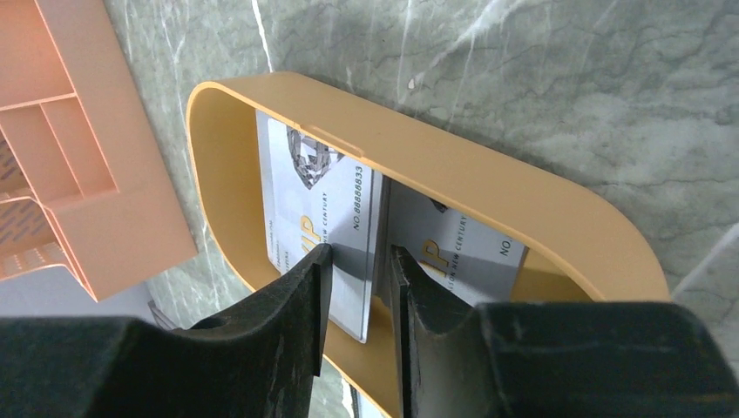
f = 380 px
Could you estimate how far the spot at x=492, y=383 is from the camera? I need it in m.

0.033 m

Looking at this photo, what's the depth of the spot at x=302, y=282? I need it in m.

0.101 m

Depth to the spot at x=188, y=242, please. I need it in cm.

36.0 cm

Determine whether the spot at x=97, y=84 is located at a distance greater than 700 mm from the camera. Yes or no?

No

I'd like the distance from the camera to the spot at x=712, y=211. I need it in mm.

90 mm

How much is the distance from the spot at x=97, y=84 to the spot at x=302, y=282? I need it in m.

0.302 m

